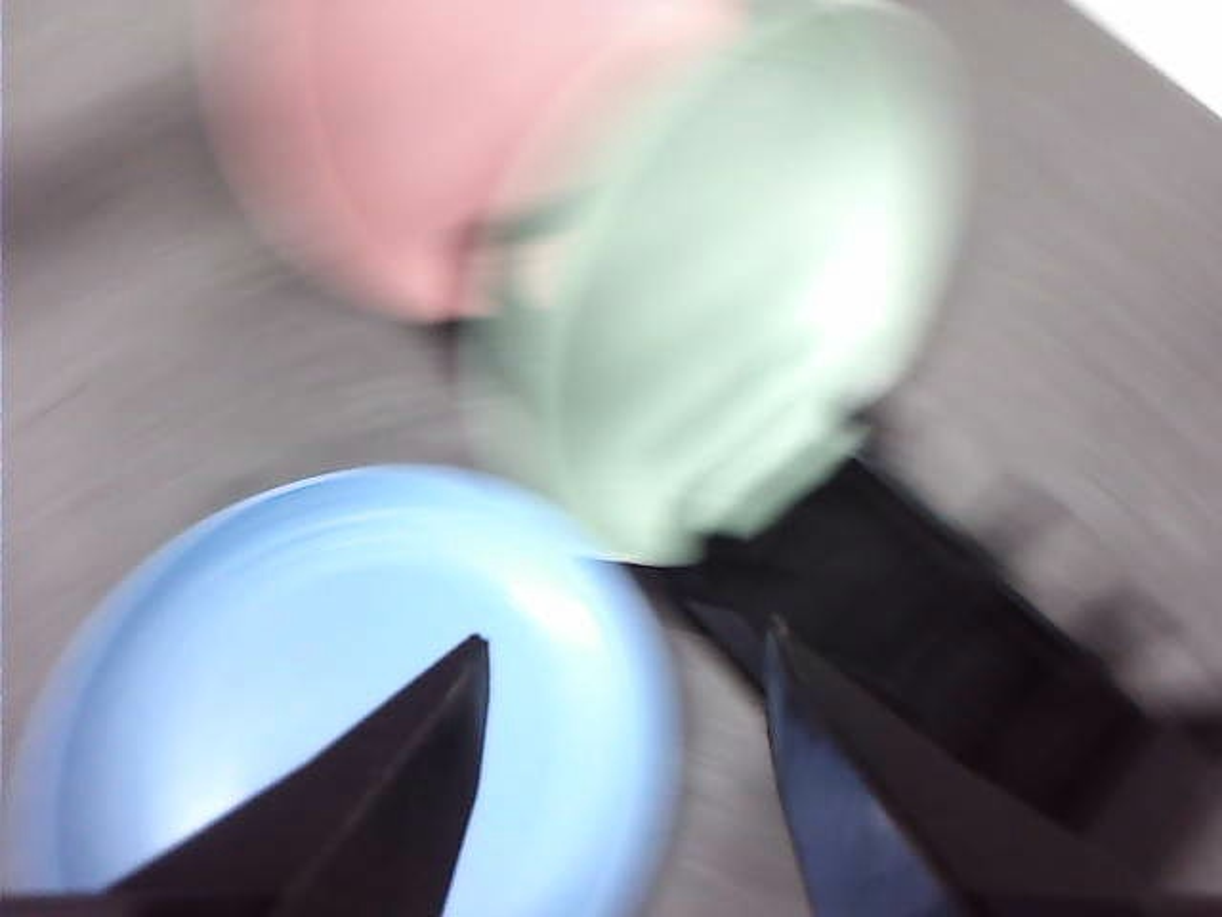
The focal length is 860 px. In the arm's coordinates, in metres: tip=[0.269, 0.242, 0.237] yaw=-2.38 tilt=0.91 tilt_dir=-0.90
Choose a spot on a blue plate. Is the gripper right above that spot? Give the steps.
Blue plate: pixel (308, 600)
Spot straight below the gripper: (551, 841)
Gap right in the picture ≈ -0.096 m
Gap up in the picture ≈ 0.079 m
Picture right, in the arm's axes = (cos(yaw), sin(yaw)) = (cos(-2.38), sin(-2.38)) = (-0.724, -0.690)
Picture up, in the arm's axes = (-sin(yaw), cos(yaw)) = (0.690, -0.724)
Move = gap right × picture right + gap up × picture up = -0.096 × (-0.724, -0.690) + 0.079 × (0.690, -0.724) = (0.124, 0.009) m
New position = tip + move = (0.269, 0.242) + (0.124, 0.009) = (0.393, 0.251) m
Length of the move = √(0.124² + 0.009²) = 0.124 m
Lined up (within 0.02 m)? 0.124 ≥ 0.02, so no
